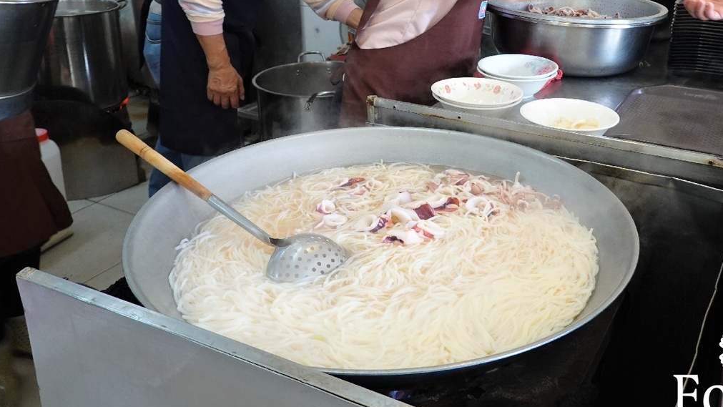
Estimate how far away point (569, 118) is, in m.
1.948
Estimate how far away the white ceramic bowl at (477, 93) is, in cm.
212.1
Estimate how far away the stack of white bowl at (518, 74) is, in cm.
236.9
